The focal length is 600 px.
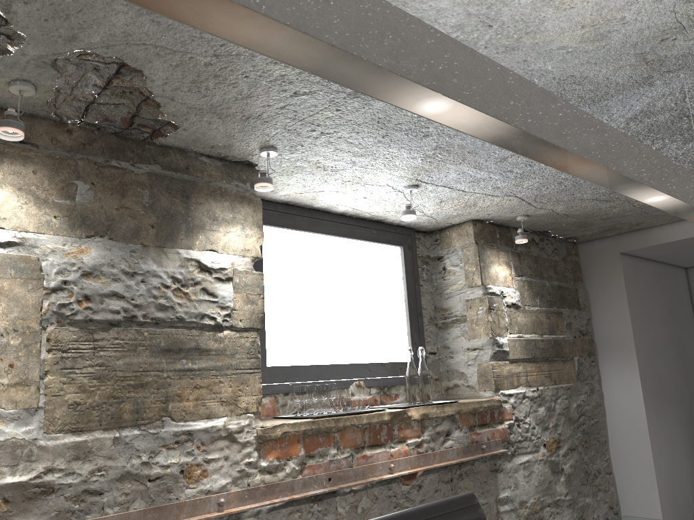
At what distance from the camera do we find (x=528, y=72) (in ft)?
6.37

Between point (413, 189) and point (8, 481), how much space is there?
208 cm

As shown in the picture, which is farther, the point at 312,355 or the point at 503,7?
the point at 312,355

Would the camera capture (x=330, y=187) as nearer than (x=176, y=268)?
No

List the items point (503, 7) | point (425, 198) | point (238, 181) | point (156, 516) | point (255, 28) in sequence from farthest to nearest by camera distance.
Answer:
point (425, 198)
point (238, 181)
point (156, 516)
point (503, 7)
point (255, 28)

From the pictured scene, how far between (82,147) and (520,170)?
1.92 m

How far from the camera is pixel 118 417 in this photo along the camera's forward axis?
1.99 m

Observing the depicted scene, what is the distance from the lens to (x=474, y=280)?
3.64 meters

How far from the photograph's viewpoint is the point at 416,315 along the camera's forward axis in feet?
12.1

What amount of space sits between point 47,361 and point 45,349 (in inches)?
1.6

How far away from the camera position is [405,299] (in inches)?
145

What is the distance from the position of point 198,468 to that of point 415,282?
6.44 feet

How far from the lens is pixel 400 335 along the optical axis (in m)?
3.60

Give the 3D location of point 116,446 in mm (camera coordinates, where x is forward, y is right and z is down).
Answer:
(1968, -756, 611)

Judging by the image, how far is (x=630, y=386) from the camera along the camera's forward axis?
4.24 meters

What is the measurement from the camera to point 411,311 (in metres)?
3.67

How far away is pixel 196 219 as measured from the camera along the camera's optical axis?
234 centimetres

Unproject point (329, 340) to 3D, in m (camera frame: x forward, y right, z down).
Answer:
(3.21, -0.10, 0.43)

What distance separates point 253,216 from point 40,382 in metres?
1.04

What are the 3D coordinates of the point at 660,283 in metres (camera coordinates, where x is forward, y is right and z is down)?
(4.82, 2.51, 0.19)

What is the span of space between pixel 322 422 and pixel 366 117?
50.0 inches

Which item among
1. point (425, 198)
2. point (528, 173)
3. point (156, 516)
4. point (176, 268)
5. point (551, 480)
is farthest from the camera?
point (551, 480)

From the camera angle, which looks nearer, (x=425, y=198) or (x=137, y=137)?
(x=137, y=137)
